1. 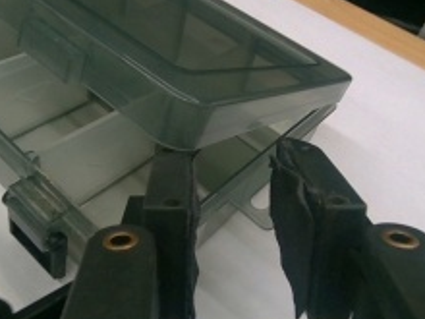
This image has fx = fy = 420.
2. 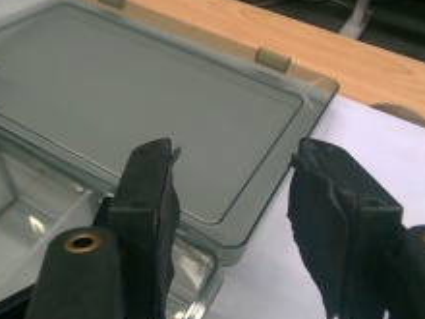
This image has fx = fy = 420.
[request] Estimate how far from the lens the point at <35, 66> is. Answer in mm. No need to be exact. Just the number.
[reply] 231
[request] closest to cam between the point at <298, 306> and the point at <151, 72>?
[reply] point at <298, 306>
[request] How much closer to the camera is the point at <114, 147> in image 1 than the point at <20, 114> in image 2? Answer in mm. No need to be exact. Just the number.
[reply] 43
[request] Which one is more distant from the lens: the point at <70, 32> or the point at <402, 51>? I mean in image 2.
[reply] point at <402, 51>
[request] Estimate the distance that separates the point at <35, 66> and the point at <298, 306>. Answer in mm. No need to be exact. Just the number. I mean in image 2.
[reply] 184
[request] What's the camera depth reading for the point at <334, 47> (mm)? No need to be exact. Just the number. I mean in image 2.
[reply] 315
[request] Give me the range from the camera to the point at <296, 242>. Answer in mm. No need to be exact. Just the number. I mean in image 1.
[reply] 86
